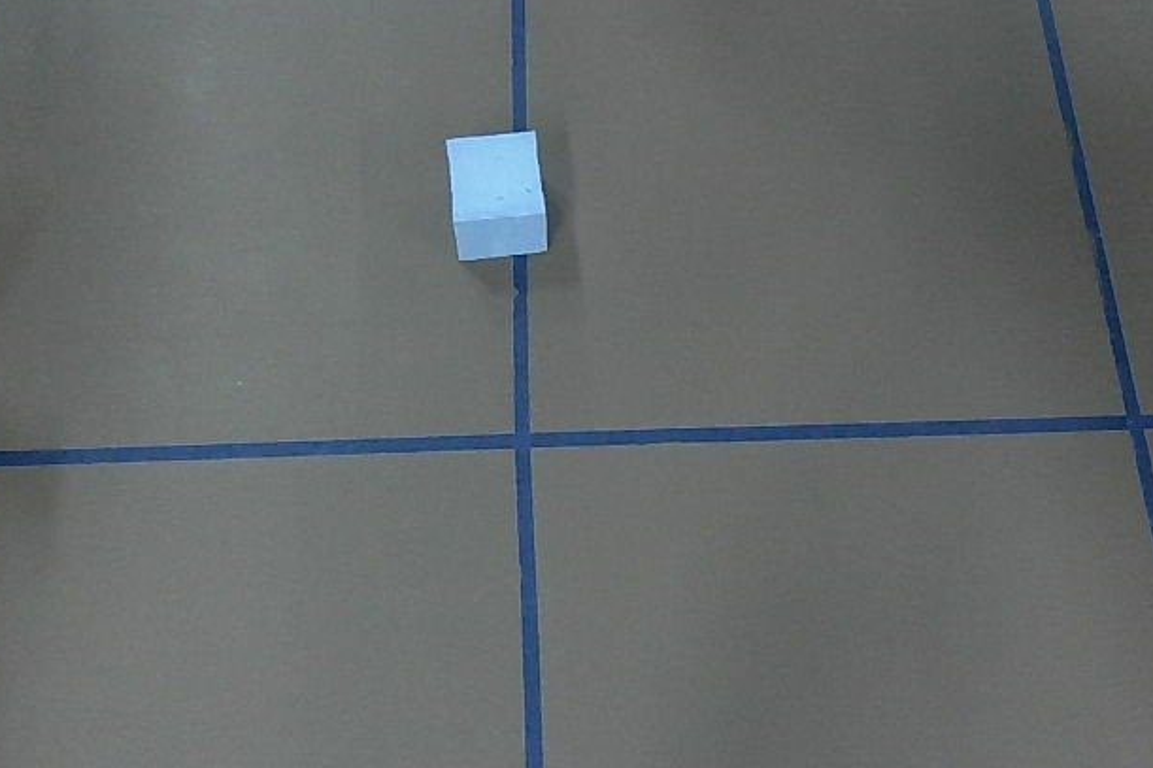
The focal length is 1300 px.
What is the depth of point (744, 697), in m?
0.775
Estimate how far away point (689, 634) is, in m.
0.788
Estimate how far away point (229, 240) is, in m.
0.882
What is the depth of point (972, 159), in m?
0.935
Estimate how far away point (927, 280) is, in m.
0.890
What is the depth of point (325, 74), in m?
0.938
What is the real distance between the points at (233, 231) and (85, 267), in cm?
9.9
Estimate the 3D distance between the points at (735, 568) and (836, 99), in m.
0.356
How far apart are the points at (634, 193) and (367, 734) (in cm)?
39.3
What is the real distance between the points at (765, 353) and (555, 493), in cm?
16.9
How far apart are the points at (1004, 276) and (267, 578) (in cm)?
52.4
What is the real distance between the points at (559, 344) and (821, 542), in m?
0.210
